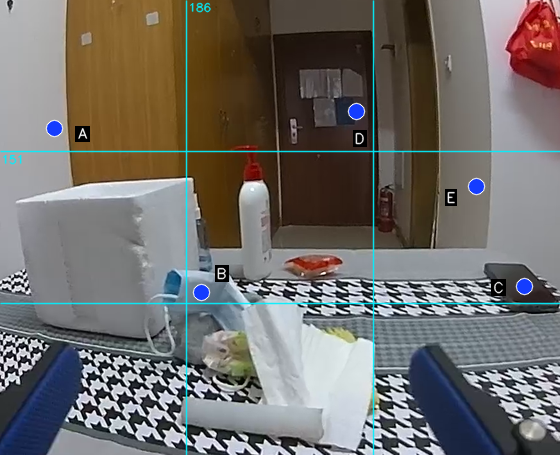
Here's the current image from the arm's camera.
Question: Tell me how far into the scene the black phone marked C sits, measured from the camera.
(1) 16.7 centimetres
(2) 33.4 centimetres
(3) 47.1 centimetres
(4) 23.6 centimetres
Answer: 3

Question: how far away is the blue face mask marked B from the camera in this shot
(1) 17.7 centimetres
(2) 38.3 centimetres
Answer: 2

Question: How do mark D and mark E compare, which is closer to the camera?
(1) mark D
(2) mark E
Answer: 2

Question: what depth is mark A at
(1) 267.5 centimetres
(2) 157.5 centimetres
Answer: 2

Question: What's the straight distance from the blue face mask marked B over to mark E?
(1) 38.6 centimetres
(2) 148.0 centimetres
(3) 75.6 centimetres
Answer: 2

